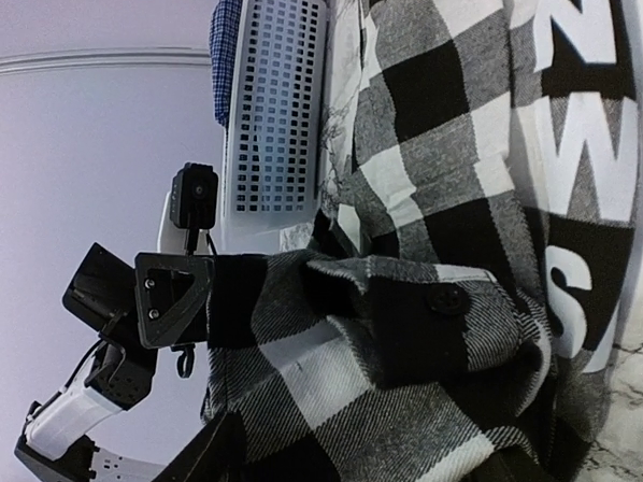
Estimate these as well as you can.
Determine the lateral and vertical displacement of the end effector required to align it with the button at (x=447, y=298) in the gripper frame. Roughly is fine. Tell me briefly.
Roughly 3 cm to the right and 3 cm up.

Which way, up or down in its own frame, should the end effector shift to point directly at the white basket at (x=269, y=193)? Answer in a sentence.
For pointing at the white basket at (x=269, y=193), the required vertical shift in gripper coordinates is down.

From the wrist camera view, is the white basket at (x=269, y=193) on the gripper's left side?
Yes.

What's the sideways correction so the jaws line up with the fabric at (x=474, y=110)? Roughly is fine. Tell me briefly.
Looks like 6 cm to the right.

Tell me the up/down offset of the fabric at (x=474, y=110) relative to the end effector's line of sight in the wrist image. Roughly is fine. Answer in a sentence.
It's 8 cm up.

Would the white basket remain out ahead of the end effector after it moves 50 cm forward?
No.

